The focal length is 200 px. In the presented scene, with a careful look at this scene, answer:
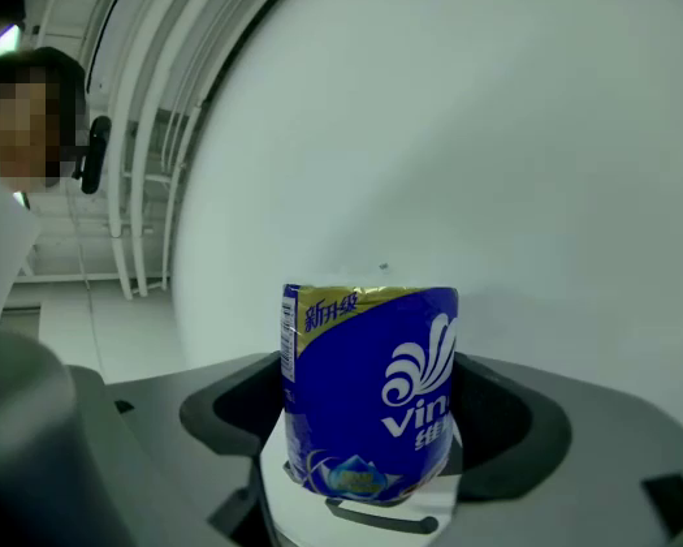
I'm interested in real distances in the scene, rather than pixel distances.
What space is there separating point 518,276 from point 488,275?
0.022 m

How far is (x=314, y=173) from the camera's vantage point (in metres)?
0.243

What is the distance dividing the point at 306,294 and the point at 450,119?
0.185 meters

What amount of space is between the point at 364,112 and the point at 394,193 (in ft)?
0.376

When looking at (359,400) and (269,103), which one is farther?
(269,103)

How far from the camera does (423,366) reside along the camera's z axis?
7.6 cm

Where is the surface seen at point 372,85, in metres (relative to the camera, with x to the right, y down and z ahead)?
(0.030, -0.224, 0.173)

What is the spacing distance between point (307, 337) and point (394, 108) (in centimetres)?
22.3

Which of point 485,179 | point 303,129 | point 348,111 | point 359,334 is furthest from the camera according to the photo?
point 303,129

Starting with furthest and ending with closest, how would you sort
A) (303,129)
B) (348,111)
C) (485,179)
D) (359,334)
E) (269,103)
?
(269,103), (303,129), (348,111), (485,179), (359,334)

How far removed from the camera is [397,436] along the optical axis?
0.074 metres

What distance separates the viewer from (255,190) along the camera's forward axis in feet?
1.179

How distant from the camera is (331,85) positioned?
0.218 meters

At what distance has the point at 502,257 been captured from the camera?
11.4 cm

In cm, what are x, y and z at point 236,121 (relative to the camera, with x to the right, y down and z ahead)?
(-33.1, -44.0, 46.3)

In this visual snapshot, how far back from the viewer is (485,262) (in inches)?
4.84

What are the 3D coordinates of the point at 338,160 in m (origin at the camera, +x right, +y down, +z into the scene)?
(-0.006, -0.134, 0.213)

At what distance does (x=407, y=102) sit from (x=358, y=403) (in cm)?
24.6

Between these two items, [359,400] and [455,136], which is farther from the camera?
[455,136]

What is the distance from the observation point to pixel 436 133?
13.6 centimetres

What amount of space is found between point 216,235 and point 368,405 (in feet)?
2.002

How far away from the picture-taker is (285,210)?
0.946 ft
